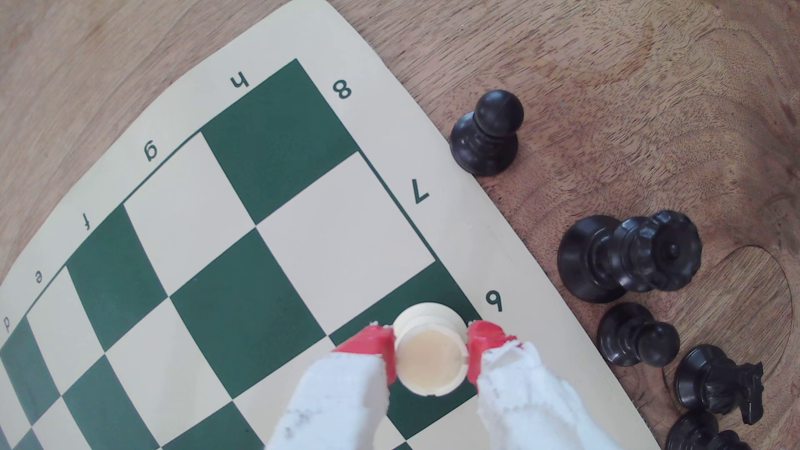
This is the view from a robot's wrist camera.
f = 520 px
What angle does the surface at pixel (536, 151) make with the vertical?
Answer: About 90 degrees.
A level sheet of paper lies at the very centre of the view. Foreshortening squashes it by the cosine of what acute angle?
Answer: About 7 degrees.
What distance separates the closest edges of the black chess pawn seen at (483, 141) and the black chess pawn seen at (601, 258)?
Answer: About 0.025 m.
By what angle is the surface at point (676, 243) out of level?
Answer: About 7 degrees.
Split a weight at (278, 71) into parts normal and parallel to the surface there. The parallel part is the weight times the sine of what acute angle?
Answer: About 0 degrees.
